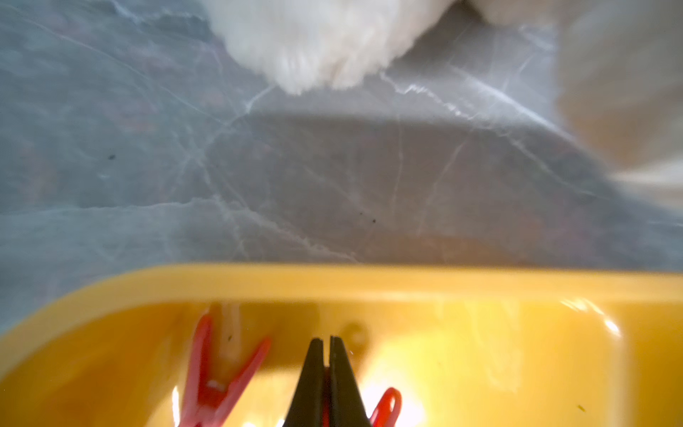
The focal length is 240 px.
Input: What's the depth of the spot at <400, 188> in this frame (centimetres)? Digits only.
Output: 11.6
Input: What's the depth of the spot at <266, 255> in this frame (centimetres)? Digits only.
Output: 11.0
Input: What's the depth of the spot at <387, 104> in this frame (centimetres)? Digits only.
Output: 11.6
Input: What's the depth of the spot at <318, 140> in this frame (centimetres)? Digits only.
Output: 11.3
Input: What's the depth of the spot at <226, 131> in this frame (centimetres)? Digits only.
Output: 10.9
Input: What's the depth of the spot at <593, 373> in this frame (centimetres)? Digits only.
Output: 12.3
